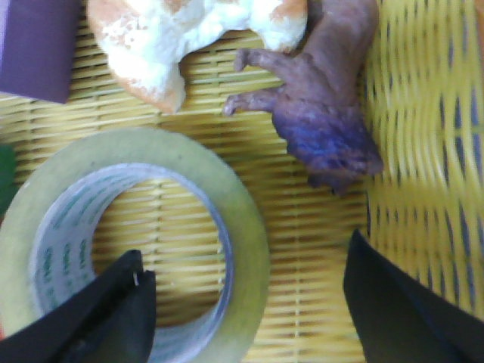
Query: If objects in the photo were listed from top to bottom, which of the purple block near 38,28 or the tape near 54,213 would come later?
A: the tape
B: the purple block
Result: A
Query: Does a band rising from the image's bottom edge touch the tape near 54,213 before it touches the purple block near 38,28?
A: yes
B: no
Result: A
